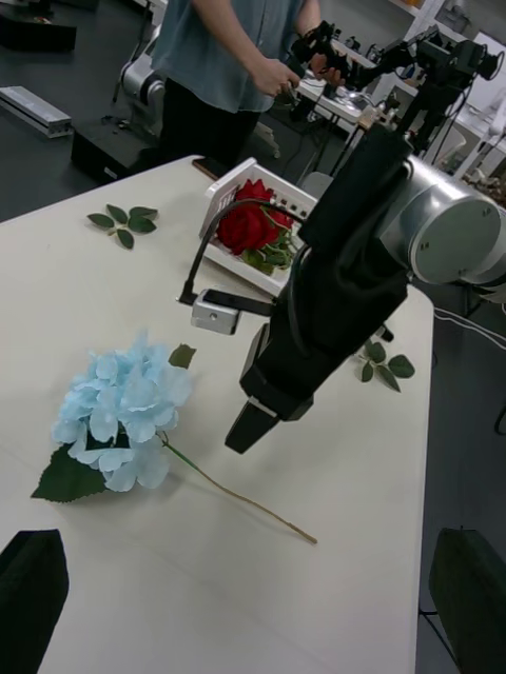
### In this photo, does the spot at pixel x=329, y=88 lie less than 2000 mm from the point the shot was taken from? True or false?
False.

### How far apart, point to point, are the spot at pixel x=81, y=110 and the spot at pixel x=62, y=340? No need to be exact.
2903 mm.

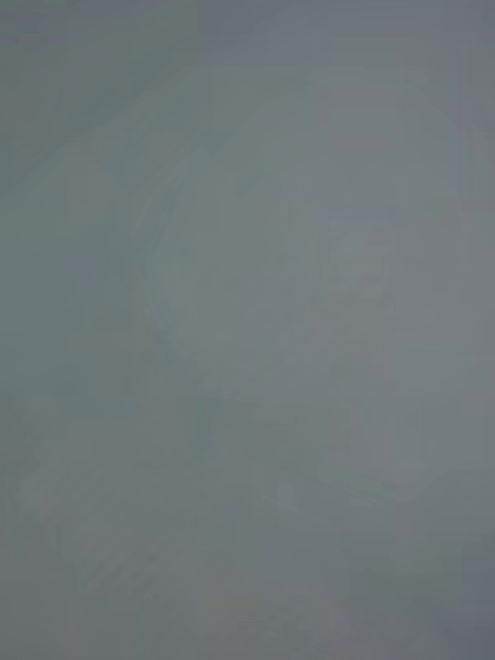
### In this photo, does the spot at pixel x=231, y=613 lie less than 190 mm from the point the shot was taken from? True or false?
True.

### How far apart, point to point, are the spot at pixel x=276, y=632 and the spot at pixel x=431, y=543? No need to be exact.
56 mm.

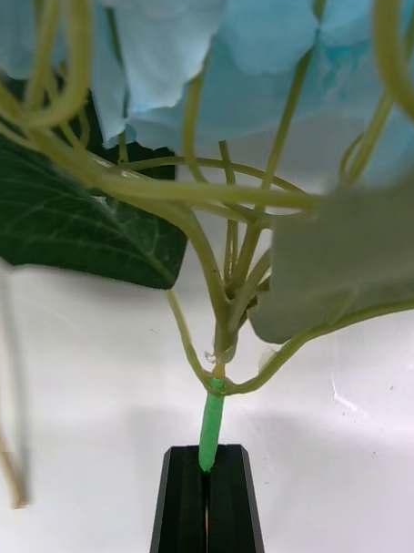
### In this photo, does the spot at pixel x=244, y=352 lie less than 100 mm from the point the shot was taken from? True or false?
False.

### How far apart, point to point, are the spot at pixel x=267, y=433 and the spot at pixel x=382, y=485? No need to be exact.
50 mm.

